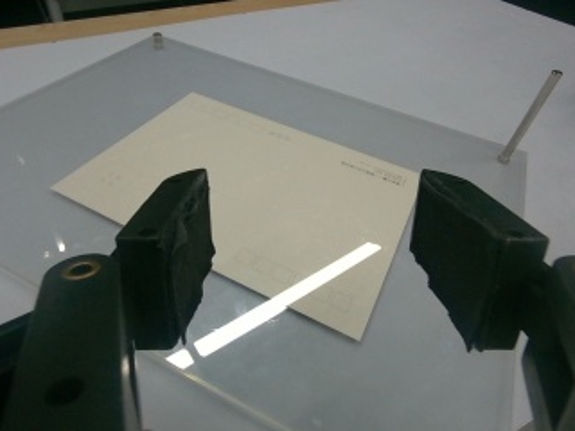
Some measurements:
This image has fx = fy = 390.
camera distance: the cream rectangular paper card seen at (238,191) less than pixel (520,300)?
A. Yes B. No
B

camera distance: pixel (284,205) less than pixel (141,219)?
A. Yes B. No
B

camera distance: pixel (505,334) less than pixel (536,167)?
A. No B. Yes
B

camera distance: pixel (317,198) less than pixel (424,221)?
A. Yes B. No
B

